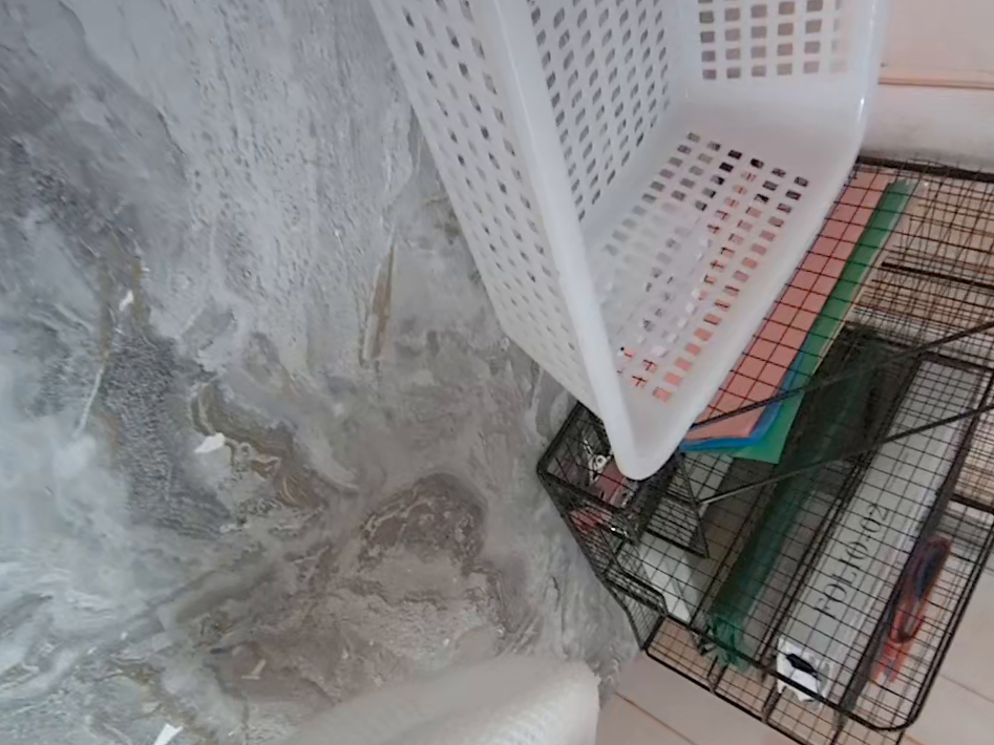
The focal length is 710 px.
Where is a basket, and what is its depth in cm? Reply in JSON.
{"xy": [791, 574], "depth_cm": 56.2}
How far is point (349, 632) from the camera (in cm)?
38.4
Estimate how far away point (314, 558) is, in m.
0.34
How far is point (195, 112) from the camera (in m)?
0.23
